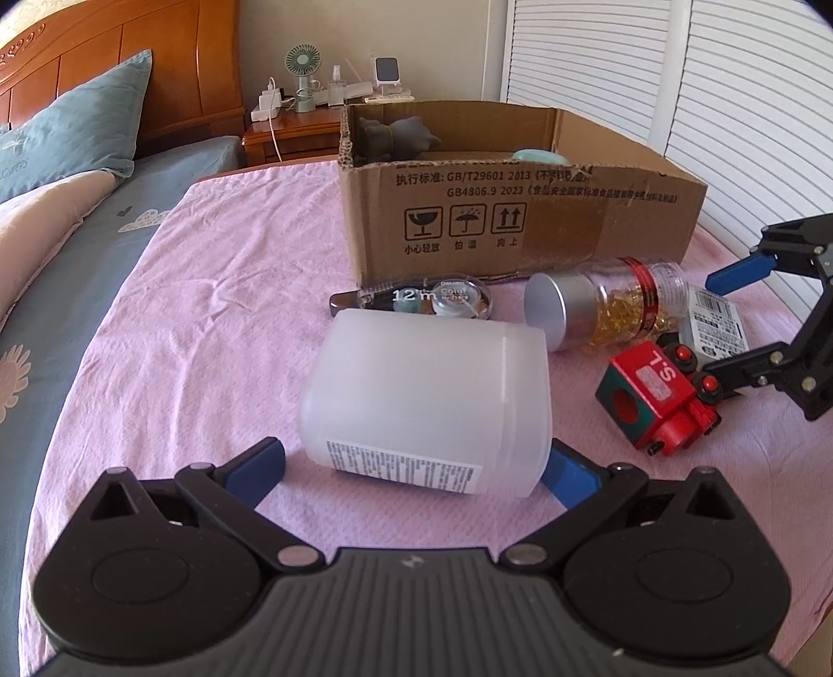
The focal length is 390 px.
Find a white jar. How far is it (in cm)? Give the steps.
Location: (427, 401)
Opposite edges: (305, 384), (552, 417)
Size in the image = sqrt((552 - 305)^2 + (417 - 384)^2) = 249 px
True size: about 8.2 cm
Distance from the camera = focal length * true size / size in the image = 390 * 8.2 / 249 = 12.8 cm
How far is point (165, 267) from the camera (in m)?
0.255
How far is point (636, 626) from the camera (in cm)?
3.9
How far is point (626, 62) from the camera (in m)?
0.544
